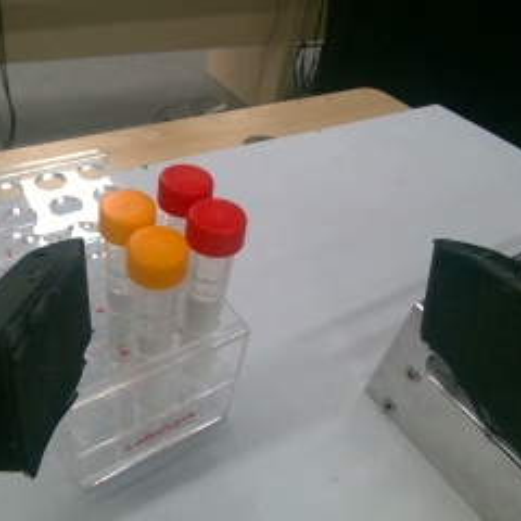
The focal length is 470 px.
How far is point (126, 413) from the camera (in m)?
0.19
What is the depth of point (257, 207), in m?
0.38
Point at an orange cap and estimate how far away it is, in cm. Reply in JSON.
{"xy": [159, 248], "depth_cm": 15.4}
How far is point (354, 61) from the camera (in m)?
1.38
